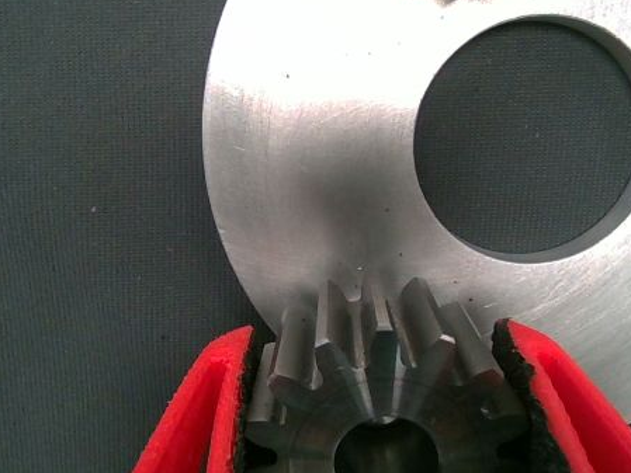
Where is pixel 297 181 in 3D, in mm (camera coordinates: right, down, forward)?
(-4, -11, 111)

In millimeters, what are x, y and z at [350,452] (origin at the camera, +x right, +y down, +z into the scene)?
(5, 33, 83)

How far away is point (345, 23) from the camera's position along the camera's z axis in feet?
0.339

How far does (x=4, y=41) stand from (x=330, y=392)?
9.8 centimetres

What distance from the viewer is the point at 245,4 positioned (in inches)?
4.08

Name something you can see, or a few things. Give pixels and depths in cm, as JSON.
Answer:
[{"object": "silver disc", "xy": [337, 150], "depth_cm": 11.0}]

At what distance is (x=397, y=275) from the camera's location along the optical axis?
116 millimetres

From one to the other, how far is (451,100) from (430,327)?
54 millimetres

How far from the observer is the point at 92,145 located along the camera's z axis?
117 millimetres

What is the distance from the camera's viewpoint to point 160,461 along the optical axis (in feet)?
0.224

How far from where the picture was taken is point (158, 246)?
0.121 m

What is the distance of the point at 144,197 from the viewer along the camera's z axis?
11.9 centimetres

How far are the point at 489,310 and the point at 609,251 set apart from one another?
0.028 metres

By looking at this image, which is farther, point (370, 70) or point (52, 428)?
point (52, 428)

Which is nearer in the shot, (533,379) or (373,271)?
(533,379)

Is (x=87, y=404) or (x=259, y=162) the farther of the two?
(x=87, y=404)

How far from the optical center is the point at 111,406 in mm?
132

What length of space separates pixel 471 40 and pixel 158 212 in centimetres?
7.6
